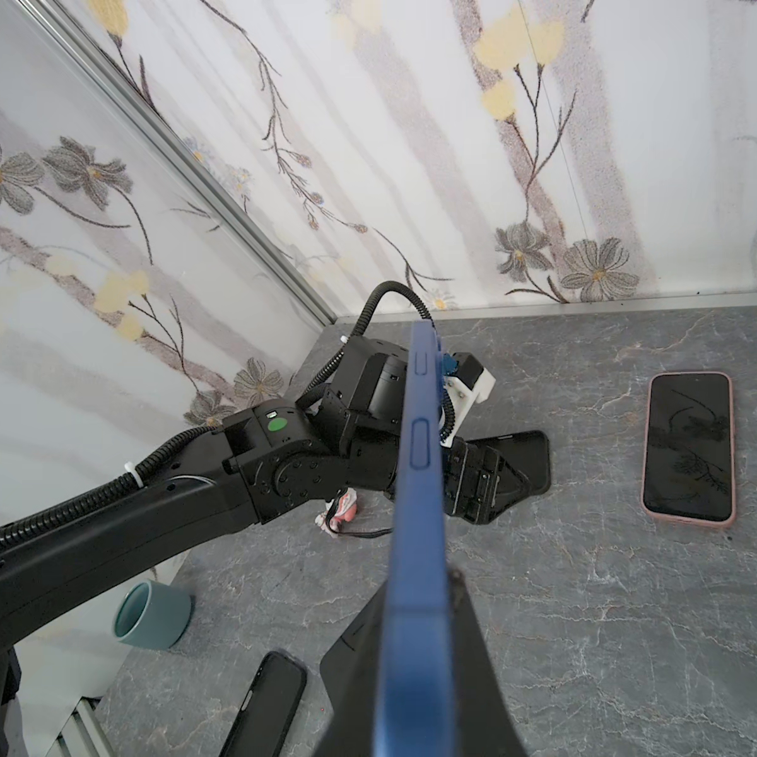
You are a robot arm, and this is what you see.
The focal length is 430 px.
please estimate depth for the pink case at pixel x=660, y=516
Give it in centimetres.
39.7 cm

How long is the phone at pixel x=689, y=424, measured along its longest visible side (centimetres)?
14.8 cm

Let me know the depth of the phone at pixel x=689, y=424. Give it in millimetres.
427 mm

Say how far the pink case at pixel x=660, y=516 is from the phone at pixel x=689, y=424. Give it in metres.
0.093 m

